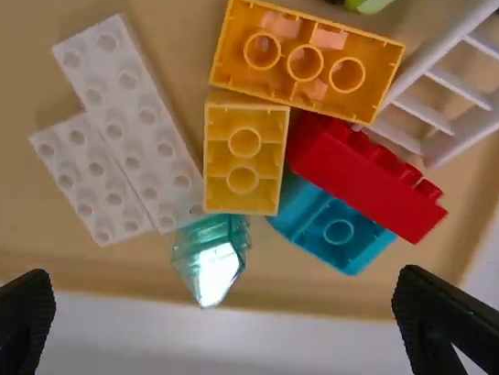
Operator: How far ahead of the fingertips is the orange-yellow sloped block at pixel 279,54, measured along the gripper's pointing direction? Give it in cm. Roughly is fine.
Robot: 7 centimeters
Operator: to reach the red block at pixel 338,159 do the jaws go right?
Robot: yes
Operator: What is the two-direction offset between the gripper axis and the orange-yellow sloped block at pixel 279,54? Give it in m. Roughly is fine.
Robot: right: 0.02 meters, up: 0.05 meters
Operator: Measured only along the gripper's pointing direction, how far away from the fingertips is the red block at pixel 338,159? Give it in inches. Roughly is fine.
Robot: 2 inches
